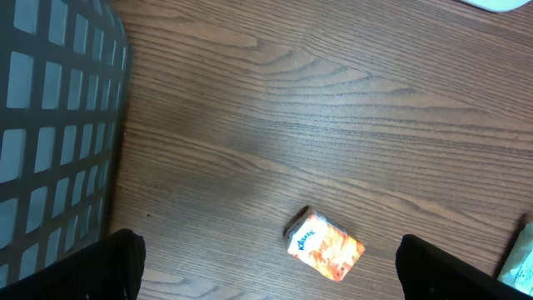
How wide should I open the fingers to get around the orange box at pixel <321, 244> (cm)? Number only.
5.3
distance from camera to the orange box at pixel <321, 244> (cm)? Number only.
29.4
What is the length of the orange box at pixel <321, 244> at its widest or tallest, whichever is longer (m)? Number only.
0.080
